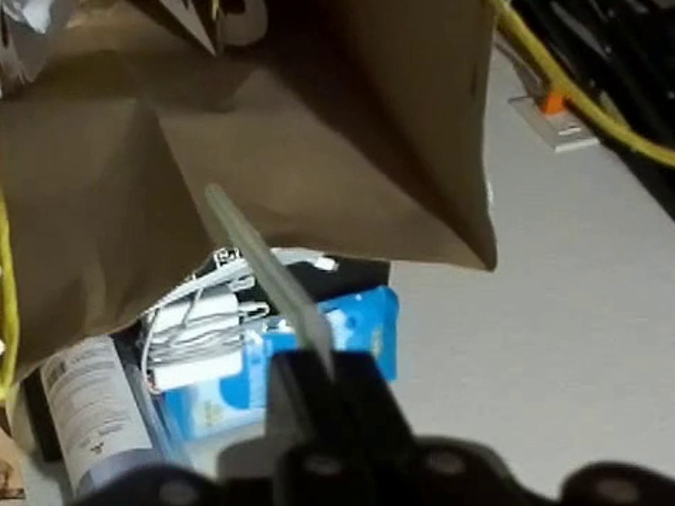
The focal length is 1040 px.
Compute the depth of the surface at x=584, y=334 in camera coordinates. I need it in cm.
It's about 115.1 centimetres away.

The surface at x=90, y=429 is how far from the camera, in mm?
Approximately 768 millimetres.

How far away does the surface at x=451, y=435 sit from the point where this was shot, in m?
It's 1.029 metres away.

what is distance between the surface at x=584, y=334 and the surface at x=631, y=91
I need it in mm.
Looks like 419 millimetres.

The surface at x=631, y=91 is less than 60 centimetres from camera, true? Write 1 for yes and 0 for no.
0

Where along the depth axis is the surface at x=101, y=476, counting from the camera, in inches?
Roughly 29.2 inches from the viewpoint.

